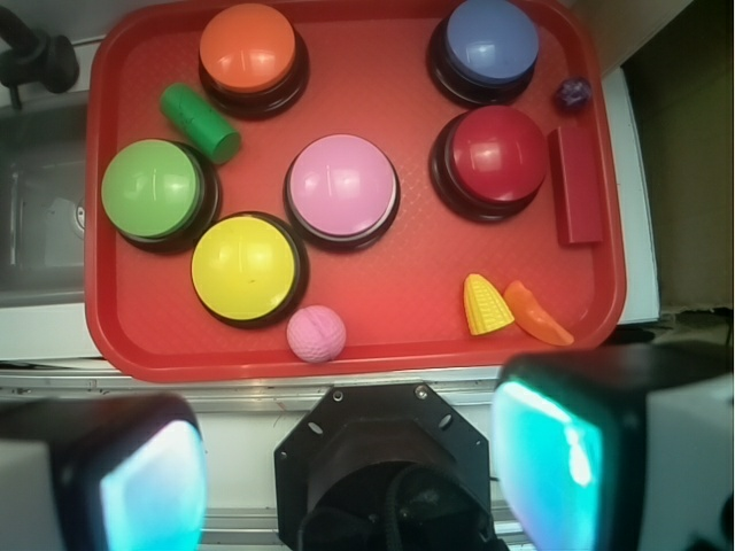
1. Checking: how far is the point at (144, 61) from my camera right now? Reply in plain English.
The estimated depth of the point at (144, 61) from the camera is 293 mm.
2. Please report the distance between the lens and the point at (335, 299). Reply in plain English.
The depth of the point at (335, 299) is 285 mm.
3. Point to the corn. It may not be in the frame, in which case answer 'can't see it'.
(487, 304)
